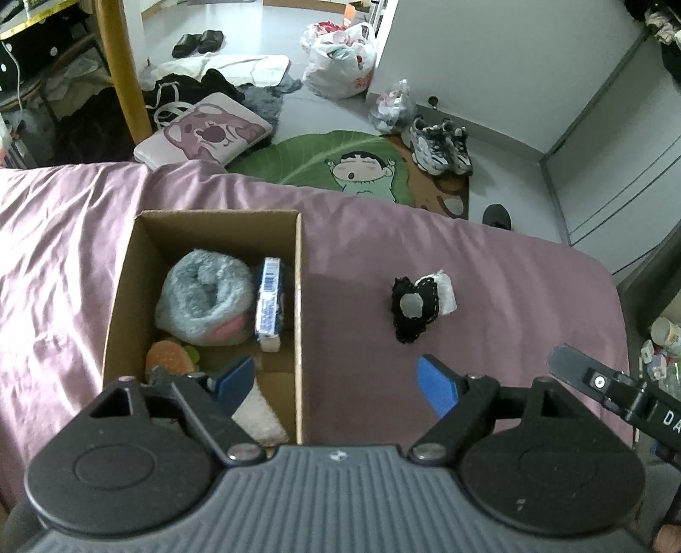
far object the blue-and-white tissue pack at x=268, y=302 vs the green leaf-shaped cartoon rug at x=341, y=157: green leaf-shaped cartoon rug
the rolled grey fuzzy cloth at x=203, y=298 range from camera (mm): 234
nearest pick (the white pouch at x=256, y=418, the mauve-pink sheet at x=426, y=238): white pouch
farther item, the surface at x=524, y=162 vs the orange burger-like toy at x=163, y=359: surface at x=524, y=162
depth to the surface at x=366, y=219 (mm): 353
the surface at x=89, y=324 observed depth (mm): 254
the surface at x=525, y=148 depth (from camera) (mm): 1140
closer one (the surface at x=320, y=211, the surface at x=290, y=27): surface at x=320, y=211
